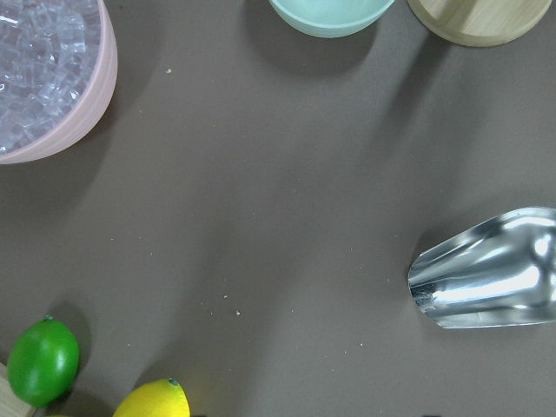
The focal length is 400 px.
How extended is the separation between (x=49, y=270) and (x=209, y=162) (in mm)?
187

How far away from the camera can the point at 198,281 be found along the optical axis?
1.252 feet

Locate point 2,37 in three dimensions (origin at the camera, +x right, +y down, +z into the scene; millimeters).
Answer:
(-245, -150, 353)

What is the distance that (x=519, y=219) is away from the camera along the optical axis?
35.3cm

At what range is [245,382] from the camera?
1.220 feet

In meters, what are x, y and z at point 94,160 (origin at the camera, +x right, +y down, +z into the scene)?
(-0.182, -0.046, 0.396)

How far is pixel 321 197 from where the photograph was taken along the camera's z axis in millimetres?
384

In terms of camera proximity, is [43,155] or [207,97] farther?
[207,97]

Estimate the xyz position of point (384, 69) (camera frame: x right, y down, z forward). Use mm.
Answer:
(103, -136, 394)

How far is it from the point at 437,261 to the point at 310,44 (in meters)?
0.241

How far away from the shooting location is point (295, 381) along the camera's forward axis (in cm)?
37.0

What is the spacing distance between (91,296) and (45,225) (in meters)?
0.084

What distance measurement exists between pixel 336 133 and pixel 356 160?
0.107ft

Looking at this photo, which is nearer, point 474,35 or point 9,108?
point 9,108

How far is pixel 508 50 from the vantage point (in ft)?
1.285

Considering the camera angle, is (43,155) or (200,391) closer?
(43,155)

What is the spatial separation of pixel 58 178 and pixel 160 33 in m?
0.177

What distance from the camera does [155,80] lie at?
15.81 inches

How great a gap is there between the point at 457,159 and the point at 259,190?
191 millimetres

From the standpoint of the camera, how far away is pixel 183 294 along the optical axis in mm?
381

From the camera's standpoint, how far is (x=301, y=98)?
0.394m
